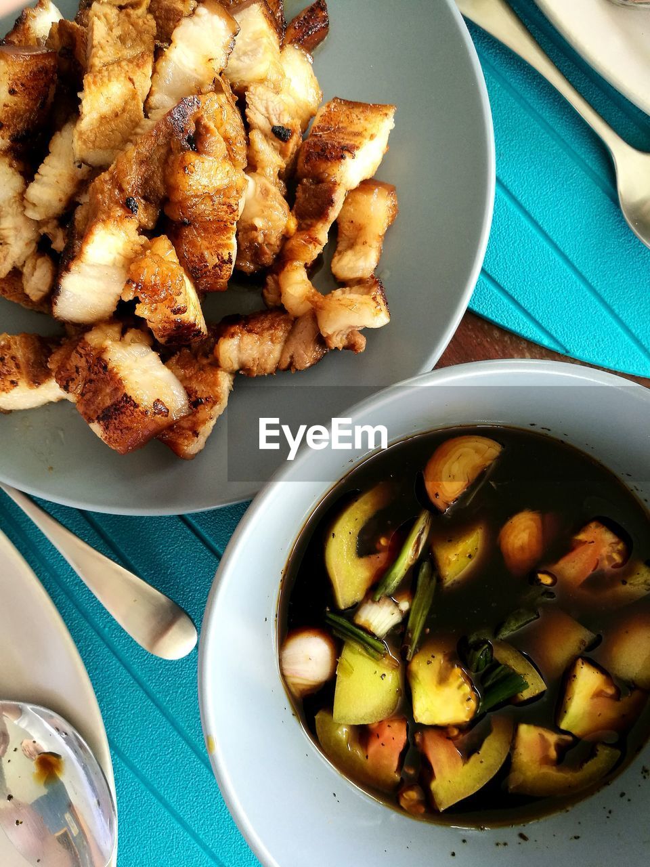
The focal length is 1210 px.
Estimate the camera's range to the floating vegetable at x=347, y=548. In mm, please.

378mm

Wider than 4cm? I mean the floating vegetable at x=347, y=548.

No

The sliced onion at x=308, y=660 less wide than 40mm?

Yes

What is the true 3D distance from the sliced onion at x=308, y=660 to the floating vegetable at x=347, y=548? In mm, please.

36mm

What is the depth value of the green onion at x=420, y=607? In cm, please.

37.5cm

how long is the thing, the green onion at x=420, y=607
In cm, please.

3.2cm

